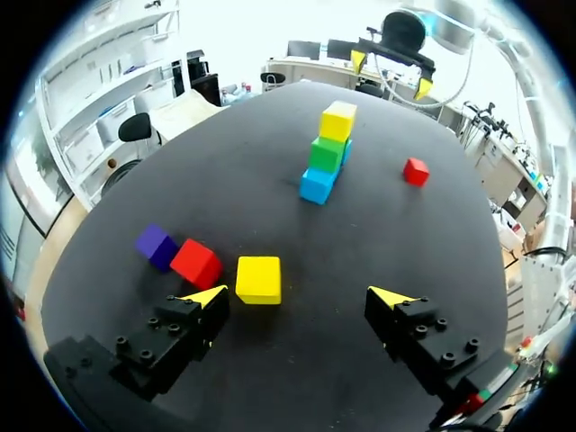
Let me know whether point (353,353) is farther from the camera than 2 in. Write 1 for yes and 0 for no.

1

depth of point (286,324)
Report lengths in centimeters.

Roughly 13 cm.

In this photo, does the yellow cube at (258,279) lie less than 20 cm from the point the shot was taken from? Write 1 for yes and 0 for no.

1

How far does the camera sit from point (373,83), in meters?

Somewhere near 1.78 m.

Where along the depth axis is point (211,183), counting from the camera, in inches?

It's roughly 9 in from the lens.

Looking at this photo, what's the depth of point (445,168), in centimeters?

It's roughly 31 cm from the lens.

